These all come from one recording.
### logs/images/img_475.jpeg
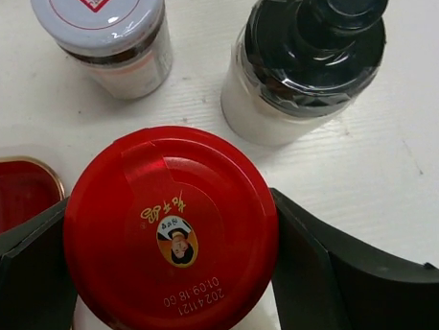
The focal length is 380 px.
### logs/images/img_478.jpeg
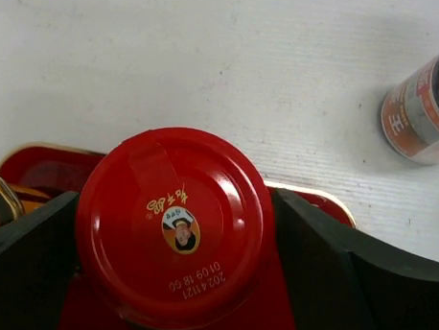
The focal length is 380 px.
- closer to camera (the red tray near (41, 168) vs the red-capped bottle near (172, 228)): The red-capped bottle
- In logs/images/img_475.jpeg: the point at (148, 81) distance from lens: 229 millimeters
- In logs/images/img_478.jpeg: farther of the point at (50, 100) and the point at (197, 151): The point at (50, 100)
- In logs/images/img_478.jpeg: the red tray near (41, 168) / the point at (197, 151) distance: 170 millimeters
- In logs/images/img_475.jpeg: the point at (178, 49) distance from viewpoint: 261 millimeters
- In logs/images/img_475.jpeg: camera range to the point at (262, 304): 250 millimeters
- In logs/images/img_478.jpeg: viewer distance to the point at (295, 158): 270 millimeters
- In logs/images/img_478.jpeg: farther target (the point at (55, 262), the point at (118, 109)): The point at (118, 109)
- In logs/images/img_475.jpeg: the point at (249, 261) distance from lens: 110 millimeters
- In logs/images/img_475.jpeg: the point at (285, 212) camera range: 118 millimeters
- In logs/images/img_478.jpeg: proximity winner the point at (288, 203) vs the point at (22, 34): The point at (288, 203)
